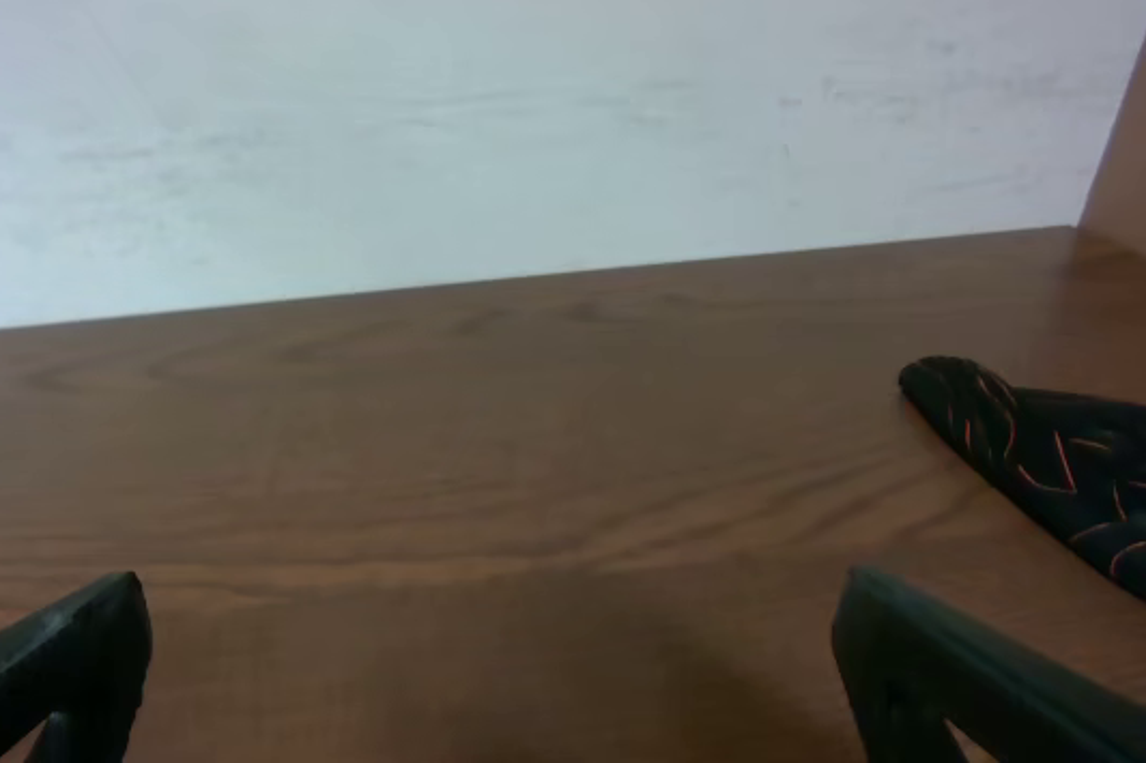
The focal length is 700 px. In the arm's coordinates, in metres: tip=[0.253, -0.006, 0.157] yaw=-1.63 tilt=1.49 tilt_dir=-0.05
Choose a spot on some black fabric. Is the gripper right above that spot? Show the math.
Black fabric: at (1078, 452)
Where the gripper would land: below the picture
Offset right in the picture ≈ 0.277 m
Offset up in the picture ≈ 0.218 m
Picture right, in the arm's axes = (cos(yaw), sin(yaw)) = (cos(-1.63), sin(-1.63)) = (-0.059, -0.998)
Picture up, in the arm's axes = (-sin(yaw), cos(yaw)) = (0.998, -0.059)
Move = offset right * picture right + offset up * picture up = 0.277 * (-0.059, -0.998) + 0.218 * (0.998, -0.059) = (0.201, -0.289) m
New position = tip + move = (0.253, -0.006) + (0.201, -0.289) = (0.454, -0.295) m
Distance to move = sqrt(0.201^2 + (-0.289)^2) = 0.352 m
Lined up (within 0.02 m)? 0.352 >= 0.02, so no
